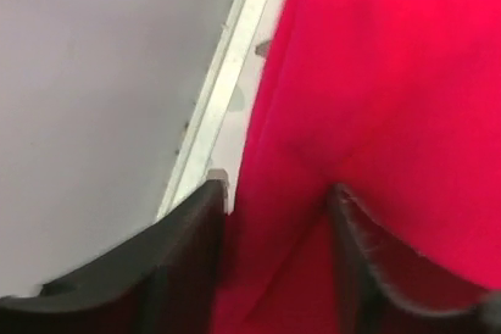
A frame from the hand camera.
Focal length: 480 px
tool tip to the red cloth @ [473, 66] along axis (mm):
19
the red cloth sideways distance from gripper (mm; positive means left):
-57
